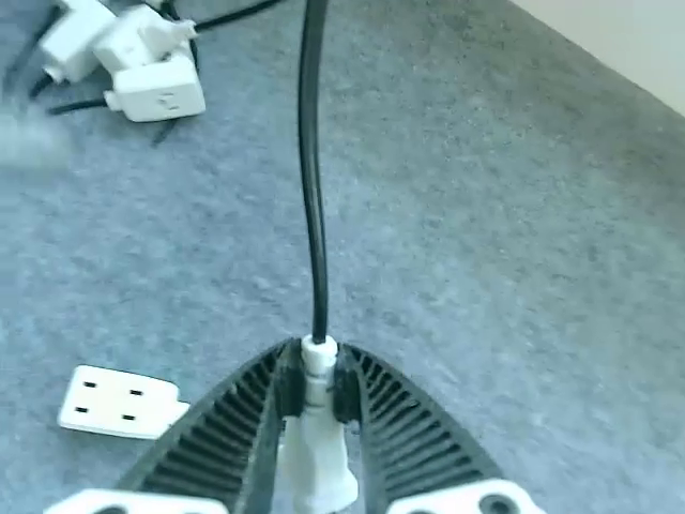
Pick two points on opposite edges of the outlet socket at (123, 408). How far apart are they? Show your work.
True span ≈ 2.9 cm
Endpoints: (119, 436), (130, 373)
Span in pixels = sqrt((130 - 119)^2 + (436 - 373)^2) = 64 px
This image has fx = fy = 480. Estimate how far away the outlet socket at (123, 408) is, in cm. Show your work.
Depth = focal length * true span / span in pixels = 480 * 2.9 / 64 = 21.8 cm
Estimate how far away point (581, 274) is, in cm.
31.8
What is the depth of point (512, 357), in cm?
29.0
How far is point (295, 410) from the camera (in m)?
0.119
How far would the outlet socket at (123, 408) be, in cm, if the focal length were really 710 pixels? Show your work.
Depth = focal length * true span / span in pixels = 710 * 2.9 / 64 = 32.2 cm
